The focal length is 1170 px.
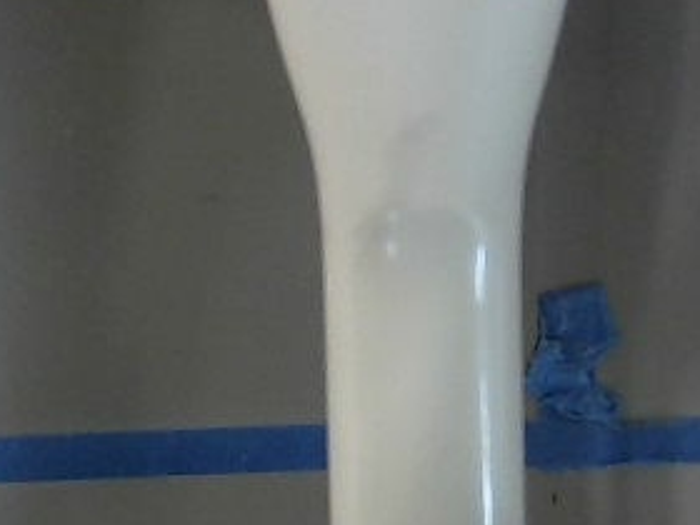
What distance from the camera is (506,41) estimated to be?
141mm

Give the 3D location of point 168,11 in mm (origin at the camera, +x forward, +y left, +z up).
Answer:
(187, 29, 40)

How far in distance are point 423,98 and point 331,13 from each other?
0.050 feet

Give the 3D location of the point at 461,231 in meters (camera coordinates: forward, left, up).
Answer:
(0.141, -0.013, 0.004)

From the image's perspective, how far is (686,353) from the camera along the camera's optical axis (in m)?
0.206

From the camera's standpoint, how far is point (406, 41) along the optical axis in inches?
5.46

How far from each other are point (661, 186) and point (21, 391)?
0.387 feet

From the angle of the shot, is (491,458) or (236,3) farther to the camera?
(236,3)

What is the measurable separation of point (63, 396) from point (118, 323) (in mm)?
18

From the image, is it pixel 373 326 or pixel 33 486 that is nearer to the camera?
pixel 373 326

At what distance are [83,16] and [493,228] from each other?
8.3cm

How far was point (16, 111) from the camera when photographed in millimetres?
194

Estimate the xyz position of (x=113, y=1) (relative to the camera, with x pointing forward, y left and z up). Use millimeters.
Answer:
(187, 37, 41)

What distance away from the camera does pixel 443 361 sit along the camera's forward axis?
0.140 m

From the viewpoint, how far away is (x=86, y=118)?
0.637 feet

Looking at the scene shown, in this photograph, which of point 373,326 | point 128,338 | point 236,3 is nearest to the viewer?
point 373,326

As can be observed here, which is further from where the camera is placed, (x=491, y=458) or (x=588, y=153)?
(x=588, y=153)

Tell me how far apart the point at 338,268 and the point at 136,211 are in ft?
0.215

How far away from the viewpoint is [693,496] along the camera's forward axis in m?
0.211

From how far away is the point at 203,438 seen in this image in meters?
0.211

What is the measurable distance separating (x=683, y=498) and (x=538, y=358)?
3.9cm

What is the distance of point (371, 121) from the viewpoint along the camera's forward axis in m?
0.141

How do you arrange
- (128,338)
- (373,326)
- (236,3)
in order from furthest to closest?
(128,338)
(236,3)
(373,326)
